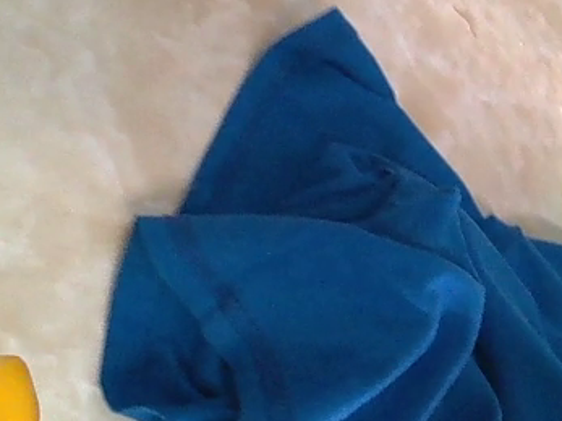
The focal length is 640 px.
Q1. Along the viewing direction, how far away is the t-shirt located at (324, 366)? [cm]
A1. 24.3 cm

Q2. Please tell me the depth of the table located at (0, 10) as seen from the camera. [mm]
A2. 258 mm

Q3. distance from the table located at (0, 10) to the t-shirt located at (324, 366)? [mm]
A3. 188 mm

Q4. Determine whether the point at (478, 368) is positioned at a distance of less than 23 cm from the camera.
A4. No

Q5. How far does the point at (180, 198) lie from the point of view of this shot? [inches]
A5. 11.4 in

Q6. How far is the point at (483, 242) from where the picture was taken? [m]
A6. 0.325 m

